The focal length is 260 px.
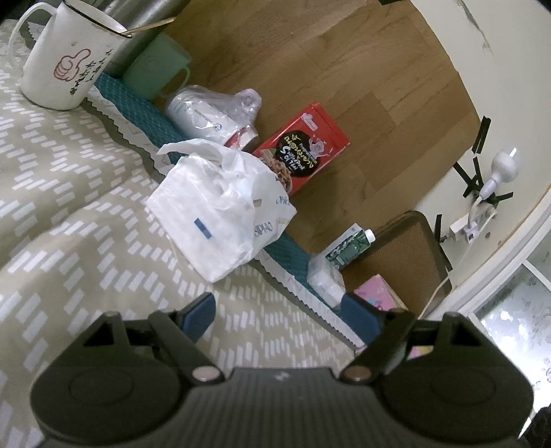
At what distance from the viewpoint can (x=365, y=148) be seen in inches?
18.39

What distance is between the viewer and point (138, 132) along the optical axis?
23.2 cm

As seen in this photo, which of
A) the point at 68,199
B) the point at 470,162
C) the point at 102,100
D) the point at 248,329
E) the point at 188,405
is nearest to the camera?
the point at 188,405

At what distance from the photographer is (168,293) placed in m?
0.14

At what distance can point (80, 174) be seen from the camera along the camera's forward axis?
0.405 feet

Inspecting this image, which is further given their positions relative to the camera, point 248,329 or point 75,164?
point 248,329

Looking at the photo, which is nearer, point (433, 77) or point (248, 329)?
point (248, 329)

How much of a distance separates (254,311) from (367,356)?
0.478ft

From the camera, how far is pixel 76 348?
0.06 meters

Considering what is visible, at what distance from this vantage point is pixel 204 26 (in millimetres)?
334

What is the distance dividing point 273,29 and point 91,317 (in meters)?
0.49

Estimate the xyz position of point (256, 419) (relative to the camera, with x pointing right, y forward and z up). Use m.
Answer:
(-0.005, 0.043, -0.038)

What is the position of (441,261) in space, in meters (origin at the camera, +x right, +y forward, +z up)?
(0.430, 0.594, -0.066)

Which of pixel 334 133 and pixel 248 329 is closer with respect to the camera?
pixel 248 329

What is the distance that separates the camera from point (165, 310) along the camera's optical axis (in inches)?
5.14

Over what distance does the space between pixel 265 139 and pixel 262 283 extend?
0.975 feet

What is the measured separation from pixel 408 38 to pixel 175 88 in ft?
1.51

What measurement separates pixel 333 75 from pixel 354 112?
8.1cm

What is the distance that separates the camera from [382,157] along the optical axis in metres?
0.48

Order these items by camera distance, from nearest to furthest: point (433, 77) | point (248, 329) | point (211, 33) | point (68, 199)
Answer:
point (68, 199)
point (248, 329)
point (211, 33)
point (433, 77)

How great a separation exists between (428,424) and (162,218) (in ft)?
0.64

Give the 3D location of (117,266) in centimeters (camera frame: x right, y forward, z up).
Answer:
(-9.0, 11.9, -1.6)

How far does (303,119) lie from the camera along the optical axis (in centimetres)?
34.1
